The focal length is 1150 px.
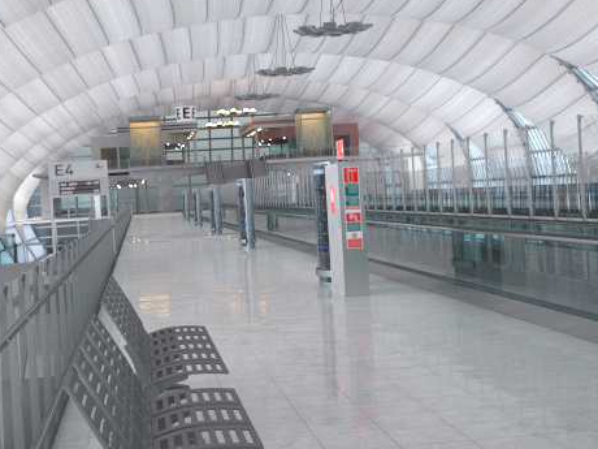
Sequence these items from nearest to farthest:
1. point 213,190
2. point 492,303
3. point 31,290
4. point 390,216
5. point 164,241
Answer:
point 31,290, point 492,303, point 390,216, point 164,241, point 213,190

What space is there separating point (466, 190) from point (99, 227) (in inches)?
255

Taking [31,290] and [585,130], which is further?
[585,130]

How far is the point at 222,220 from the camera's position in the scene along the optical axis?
55035mm

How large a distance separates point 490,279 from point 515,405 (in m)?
5.91

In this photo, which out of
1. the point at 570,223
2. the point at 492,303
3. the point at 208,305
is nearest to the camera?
the point at 492,303

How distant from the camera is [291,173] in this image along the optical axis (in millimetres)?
41053

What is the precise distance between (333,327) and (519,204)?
18.2 ft

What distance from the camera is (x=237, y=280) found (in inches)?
779

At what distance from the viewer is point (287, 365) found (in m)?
9.83

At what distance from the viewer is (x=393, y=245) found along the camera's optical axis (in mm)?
18390

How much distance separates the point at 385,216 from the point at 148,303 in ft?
31.0

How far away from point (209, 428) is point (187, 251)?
2628cm

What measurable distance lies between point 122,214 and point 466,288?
126ft

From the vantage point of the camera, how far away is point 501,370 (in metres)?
8.99

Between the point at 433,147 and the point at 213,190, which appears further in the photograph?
the point at 213,190

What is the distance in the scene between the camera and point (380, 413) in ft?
24.8

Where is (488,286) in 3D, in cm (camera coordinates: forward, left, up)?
(1352, -219, -72)

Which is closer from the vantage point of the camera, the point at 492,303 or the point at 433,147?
the point at 492,303

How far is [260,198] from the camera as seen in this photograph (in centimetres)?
5186

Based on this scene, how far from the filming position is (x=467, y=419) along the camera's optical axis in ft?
23.6

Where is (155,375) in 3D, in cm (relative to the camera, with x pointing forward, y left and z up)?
(683, 85, -89)

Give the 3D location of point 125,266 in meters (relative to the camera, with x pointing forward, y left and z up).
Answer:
(26.02, 3.93, -0.94)
